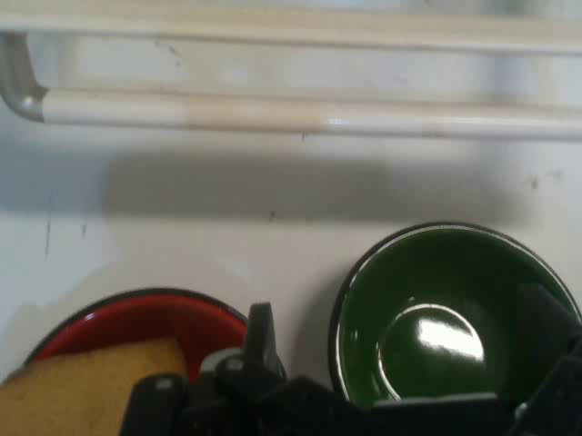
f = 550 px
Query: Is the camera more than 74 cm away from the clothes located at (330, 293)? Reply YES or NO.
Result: I can't find the clothes in this picture.
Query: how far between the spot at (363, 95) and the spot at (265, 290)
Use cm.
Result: Just about 18.5 cm.
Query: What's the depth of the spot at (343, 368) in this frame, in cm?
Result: Depth: 33.5 cm.
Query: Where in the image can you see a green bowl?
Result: (446, 310)
